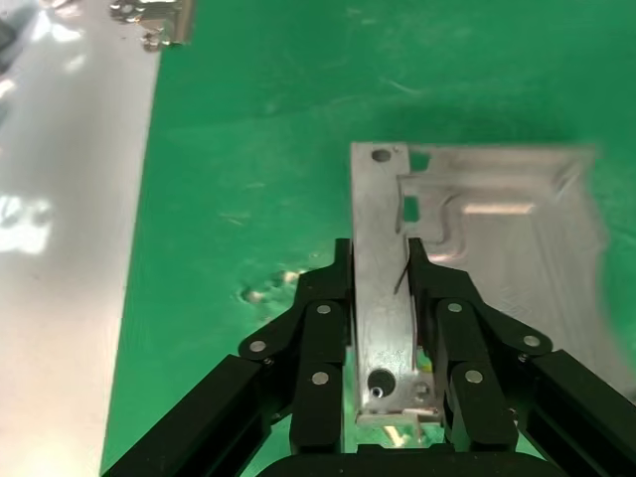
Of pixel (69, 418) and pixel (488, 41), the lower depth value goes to pixel (488, 41).
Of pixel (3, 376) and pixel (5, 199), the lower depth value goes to pixel (3, 376).
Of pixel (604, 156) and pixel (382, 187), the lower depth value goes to pixel (382, 187).
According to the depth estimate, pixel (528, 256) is 19.7 centimetres from the camera.
